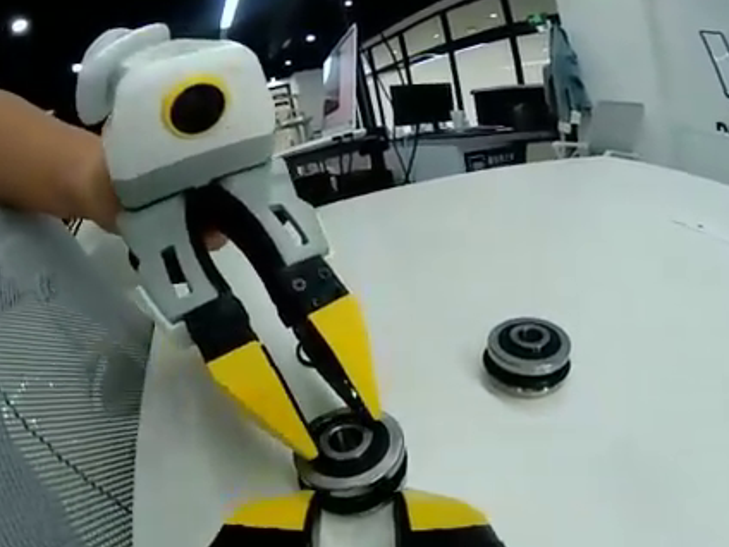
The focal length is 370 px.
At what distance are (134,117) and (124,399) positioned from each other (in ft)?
0.59

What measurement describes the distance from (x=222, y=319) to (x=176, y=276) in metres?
0.03

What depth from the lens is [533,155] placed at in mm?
2117

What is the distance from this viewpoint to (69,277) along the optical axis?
219mm

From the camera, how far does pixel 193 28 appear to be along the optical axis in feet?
9.78

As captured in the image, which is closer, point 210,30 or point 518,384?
point 518,384

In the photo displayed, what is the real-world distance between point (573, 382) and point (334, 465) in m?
0.12

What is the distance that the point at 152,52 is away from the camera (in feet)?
0.37

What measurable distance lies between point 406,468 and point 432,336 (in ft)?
0.32

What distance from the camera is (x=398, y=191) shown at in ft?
2.07

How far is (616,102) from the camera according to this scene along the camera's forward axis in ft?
5.51

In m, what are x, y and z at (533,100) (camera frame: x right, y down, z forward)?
(1.341, -1.410, 2.445)

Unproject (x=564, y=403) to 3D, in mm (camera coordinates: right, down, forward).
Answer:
(90, 55, 137)

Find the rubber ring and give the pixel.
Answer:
(394, 453)

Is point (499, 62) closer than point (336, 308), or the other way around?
point (336, 308)

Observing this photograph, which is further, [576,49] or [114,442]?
[576,49]

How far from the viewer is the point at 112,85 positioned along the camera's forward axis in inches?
4.29

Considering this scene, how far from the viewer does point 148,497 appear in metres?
0.12
